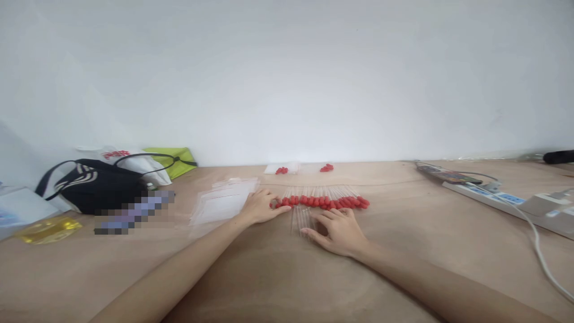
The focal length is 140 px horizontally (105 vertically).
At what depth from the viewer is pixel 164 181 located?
53.4cm

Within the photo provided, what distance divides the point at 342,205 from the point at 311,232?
0.131 metres

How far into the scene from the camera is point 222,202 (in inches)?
16.32

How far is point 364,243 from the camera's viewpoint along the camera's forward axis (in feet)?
0.793

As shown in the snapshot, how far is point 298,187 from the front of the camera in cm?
47.5

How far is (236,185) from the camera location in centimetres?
50.6

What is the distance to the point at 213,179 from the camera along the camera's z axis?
562mm

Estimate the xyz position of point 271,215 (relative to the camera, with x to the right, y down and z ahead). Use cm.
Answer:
(-4.9, 16.1, 32.0)

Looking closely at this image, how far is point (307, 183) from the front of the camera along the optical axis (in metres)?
0.502

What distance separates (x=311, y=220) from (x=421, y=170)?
53.8 centimetres

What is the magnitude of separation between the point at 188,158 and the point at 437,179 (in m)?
1.011

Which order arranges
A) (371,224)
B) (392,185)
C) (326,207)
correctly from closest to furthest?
(371,224) < (326,207) < (392,185)

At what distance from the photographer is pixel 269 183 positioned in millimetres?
511

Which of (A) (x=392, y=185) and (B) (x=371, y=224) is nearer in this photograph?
(B) (x=371, y=224)

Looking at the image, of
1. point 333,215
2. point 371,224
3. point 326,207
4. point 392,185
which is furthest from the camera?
point 392,185

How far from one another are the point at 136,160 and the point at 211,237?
514mm

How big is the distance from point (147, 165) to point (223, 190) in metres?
0.305

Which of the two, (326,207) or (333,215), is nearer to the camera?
(333,215)

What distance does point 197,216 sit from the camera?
1.194 ft

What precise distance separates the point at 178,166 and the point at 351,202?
0.711 m

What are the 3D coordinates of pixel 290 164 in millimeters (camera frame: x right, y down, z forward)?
(-14, 17, 642)

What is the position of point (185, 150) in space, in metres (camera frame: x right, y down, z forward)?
(-0.495, -0.066, 0.650)

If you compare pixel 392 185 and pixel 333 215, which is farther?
pixel 392 185
